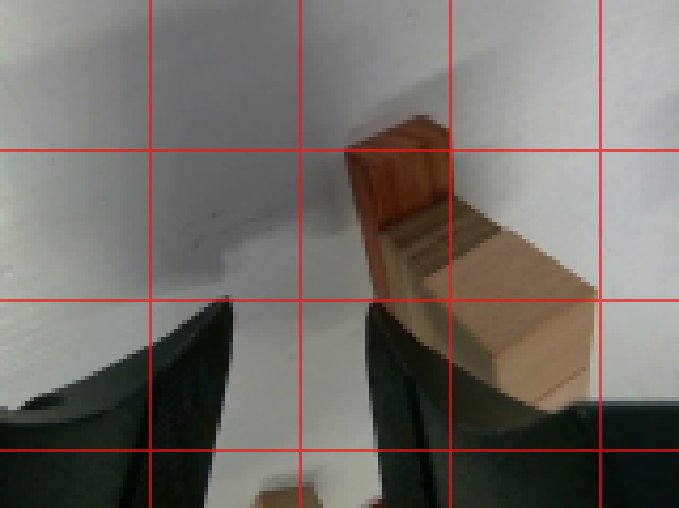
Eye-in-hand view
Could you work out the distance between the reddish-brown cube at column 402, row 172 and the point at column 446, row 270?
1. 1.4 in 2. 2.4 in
1. 1.4 in
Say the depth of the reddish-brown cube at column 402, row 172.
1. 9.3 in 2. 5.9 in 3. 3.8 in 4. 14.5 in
2. 5.9 in
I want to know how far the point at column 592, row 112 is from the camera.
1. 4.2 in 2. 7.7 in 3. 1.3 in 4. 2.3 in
2. 7.7 in
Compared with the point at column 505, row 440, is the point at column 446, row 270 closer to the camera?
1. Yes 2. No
2. No
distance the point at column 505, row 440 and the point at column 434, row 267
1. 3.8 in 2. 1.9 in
1. 3.8 in
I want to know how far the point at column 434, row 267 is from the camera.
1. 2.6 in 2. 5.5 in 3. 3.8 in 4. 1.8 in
2. 5.5 in
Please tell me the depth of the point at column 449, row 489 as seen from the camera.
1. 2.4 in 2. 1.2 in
1. 2.4 in
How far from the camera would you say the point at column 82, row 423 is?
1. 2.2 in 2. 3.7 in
1. 2.2 in
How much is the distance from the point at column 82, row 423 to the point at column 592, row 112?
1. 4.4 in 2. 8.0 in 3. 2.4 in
2. 8.0 in
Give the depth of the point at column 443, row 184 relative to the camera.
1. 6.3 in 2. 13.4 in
1. 6.3 in
